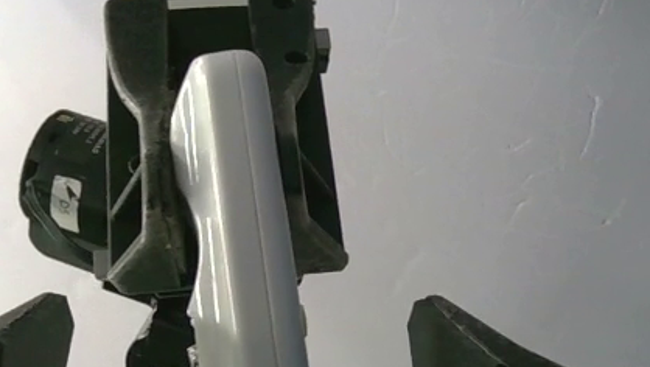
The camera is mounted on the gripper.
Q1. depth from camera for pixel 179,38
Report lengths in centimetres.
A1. Roughly 23.3 cm

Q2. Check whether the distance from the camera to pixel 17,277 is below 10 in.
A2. No

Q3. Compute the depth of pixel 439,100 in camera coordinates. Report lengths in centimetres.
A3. Roughly 68.8 cm

